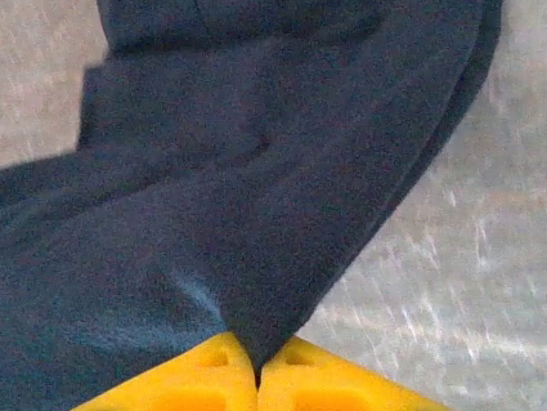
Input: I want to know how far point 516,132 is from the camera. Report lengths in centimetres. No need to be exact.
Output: 22 cm.
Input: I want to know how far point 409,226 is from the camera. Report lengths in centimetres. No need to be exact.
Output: 25 cm.
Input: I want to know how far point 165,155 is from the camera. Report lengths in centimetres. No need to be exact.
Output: 27 cm.
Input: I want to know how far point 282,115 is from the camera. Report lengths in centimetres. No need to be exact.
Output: 25 cm.
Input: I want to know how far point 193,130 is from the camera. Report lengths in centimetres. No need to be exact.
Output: 28 cm.
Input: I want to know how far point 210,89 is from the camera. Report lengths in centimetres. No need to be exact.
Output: 27 cm.
